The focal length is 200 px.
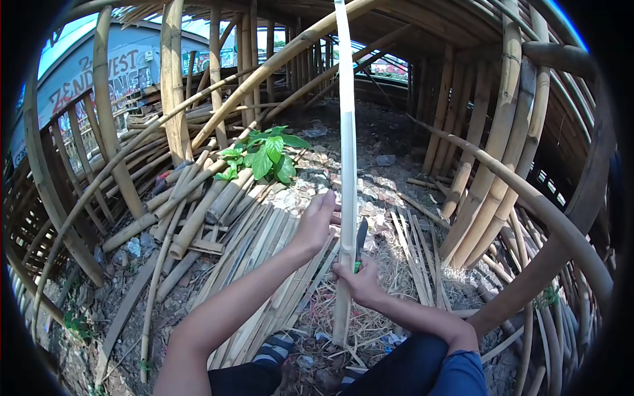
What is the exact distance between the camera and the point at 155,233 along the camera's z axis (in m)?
0.772

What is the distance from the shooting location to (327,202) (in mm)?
326

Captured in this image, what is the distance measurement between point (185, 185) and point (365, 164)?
132.6cm

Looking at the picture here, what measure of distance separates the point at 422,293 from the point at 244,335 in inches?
27.32

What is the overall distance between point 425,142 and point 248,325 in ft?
6.484

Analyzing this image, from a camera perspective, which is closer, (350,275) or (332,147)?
(350,275)

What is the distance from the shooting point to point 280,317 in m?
0.675

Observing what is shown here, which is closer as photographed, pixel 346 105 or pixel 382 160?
pixel 346 105

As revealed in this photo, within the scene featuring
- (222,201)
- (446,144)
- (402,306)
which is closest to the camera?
(402,306)

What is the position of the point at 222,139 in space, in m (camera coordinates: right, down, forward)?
(-0.795, -0.557, 1.592)

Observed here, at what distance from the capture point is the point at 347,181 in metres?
0.375

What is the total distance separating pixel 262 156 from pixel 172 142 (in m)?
0.701

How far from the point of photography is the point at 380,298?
1.097 feet

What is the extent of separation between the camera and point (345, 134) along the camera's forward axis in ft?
1.246

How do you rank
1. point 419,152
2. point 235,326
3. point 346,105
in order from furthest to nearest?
point 419,152
point 346,105
point 235,326

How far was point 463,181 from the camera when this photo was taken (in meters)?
1.013

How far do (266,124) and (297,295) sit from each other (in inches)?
66.11

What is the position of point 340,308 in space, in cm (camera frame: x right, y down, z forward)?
(5.4, 21.3, 36.8)

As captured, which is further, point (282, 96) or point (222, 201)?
point (282, 96)

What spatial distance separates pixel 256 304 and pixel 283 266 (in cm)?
7.4

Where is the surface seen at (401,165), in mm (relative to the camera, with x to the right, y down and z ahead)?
(770, -330, 1650)

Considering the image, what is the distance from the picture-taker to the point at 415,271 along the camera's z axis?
0.789 m

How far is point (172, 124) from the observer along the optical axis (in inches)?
40.97
